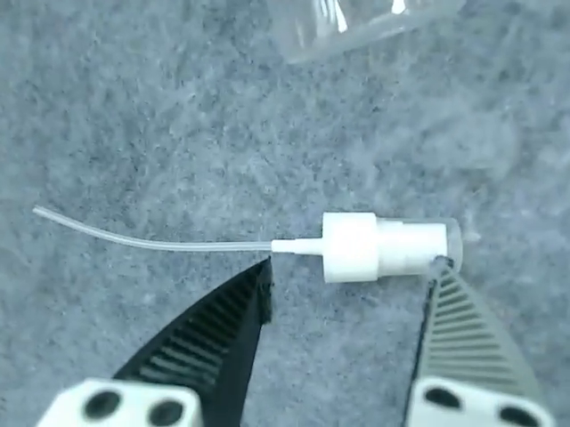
**Question:** Estimate the true distance between the spot at pixel <317, 300> and the spot at pixel <435, 325>. Give it in inches. Round it. Answer in a sentence.
**Answer:** The spot at pixel <317, 300> and the spot at pixel <435, 325> sit about 2 inches from each other.

**Question:** Estimate the true distance between the spot at pixel <416, 302> and the spot at pixel <248, 167>. Give it in inches. Round it. Answer in a sentence.
**Answer:** The spot at pixel <416, 302> and the spot at pixel <248, 167> sit about 3 inches from each other.

**Question:** Estimate the true distance between the spot at pixel <557, 115> and the spot at pixel <145, 318>. Give it in inches. Round it. Answer in a sentence.
**Answer:** The spot at pixel <557, 115> and the spot at pixel <145, 318> sit about 6 inches from each other.

**Question:** Tell me how far into the scene the spot at pixel <435, 325> sits, measured from the camera. Give it in inches. Round it. Answer in a sentence.
**Answer:** The distance from the camera to the spot at pixel <435, 325> is 4 inches.

**Question:** Can you tell how far the spot at pixel <145, 318> is from the camera, in inches? Round it. Answer in a sentence.
**Answer:** The scene depth at the spot at pixel <145, 318> is 6 inches.

**Question:** Seen from the camera, which is farther off, the spot at pixel <416, 302> or the spot at pixel <557, 115>? Answer in a sentence.
**Answer:** Comparing how far the spot at pixel <416, 302> and the spot at pixel <557, 115> are from the camera, the farther is the spot at pixel <416, 302>.

